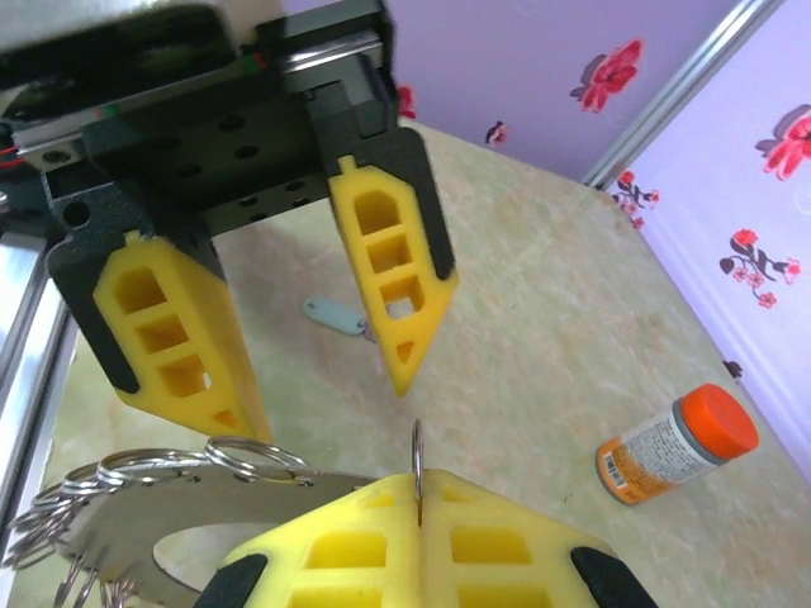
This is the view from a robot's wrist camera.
If a visual-servo error is the teal-headed key near (332, 316)'s pixel position minus the bottle near (672, 443)'s, does the x part of that error point left or right? left
If someone meant to list the teal-headed key near (332, 316) and the bottle near (672, 443) from left to right but mistakenly went right to left, which would they name first, the bottle near (672, 443) or the teal-headed key near (332, 316)? the bottle
